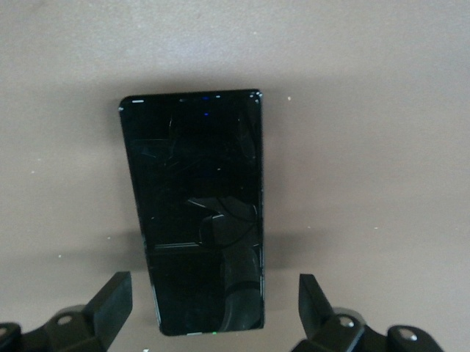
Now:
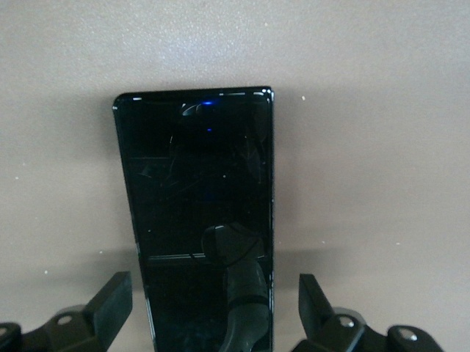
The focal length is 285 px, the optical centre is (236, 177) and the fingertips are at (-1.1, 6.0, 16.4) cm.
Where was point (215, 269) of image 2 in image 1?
[212, 255]
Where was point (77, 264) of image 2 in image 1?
[87, 248]
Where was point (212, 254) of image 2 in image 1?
[209, 242]
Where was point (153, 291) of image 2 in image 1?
[157, 272]
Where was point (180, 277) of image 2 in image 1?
[180, 259]
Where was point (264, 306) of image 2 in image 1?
[258, 291]
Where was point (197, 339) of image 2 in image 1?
[196, 314]
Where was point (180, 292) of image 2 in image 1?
[180, 272]
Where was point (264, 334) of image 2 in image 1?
[258, 318]
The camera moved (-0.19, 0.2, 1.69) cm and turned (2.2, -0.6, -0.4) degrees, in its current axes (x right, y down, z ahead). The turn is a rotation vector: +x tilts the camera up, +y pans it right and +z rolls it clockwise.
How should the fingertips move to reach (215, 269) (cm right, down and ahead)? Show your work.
In image 1: (212, 255)
Lens distortion: small
Corrected for the turn = (212, 255) rotated by (-2.2, 0.6, 0.4) degrees = (214, 267)
Parallax in y = 267 - 269 = -2 px, too small to triangulate
Depth by eye: about 15.0 cm
Right of the camera = (x - centre x) * depth / focal length = (215 - 236) * 15.0 / 285 = -1.1 cm
Down from the camera = (y - centre y) * depth / focal length = (269 - 177) * 15.0 / 285 = 4.8 cm
From the fingertips = (right, down, depth) - fingertips = (-1.1, 4.8, 15.0) - (-1.1, 6.0, 16.4) = (0.0, -1.2, -1.4) cm
Would closing now pinch that exact spot? maybe
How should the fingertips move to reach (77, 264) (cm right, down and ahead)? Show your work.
In image 1: (87, 248)
Lens distortion: small
Corrected for the turn = (87, 248) rotated by (-2.2, 0.6, 0.4) degrees = (89, 258)
Parallax in x = 89 - 77 = 12 px
Pixels from centre = 89 - 236 = -147 px
Depth = (focal length * move right - pixels from centre * move ahead) / parallax = (285 * (-0.19) - (-147) * 1.69) / 12 = (-54.15 - (-248.43)) / 12 = 194.28 / 12 = 16.2 cm
Right of the camera: about -9.2 cm
Down from the camera: about 5.0 cm
From the fingertips = (right, down, depth) - fingertips = (-9.2, 5.0, 16.2) - (-1.1, 6.0, 16.4) = (-8.1, -1.0, -0.2) cm
Would closing now pinch that exact spot? no
